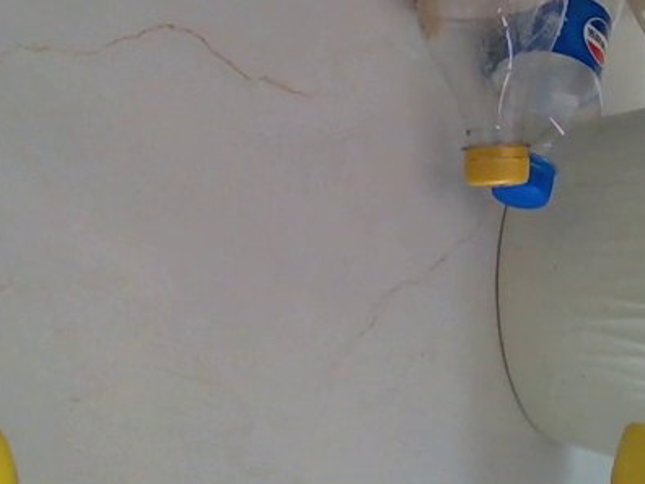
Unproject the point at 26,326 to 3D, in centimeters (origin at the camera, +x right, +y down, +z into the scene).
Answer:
(-8.5, 2.4, 18.2)

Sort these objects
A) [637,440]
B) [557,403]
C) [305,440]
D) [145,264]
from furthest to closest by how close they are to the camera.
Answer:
[557,403]
[305,440]
[145,264]
[637,440]

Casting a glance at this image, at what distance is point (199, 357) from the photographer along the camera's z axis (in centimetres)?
22.5

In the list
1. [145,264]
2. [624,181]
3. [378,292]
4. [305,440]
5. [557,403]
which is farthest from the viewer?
[557,403]

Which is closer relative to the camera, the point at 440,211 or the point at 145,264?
the point at 145,264

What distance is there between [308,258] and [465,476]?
168mm

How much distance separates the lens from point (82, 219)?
0.633 ft

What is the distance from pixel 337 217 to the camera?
0.901 feet

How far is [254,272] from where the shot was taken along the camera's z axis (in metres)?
0.24

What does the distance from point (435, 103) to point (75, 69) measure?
0.626 ft

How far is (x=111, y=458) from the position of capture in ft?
0.66

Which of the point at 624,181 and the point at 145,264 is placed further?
the point at 624,181

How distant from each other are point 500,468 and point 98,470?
10.09 inches

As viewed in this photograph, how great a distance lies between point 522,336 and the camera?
14.42 inches

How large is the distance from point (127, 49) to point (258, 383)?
129 mm

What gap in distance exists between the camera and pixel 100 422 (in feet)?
0.65

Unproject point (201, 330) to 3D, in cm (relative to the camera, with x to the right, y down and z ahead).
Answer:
(-4.3, 3.1, 22.5)

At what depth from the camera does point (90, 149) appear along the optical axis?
195 millimetres

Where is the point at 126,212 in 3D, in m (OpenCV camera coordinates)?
(-0.063, -0.009, 0.204)

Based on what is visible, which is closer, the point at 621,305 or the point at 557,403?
the point at 621,305

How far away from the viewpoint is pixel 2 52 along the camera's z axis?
17.5 cm

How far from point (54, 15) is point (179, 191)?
0.221ft

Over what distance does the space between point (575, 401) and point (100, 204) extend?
0.28 m
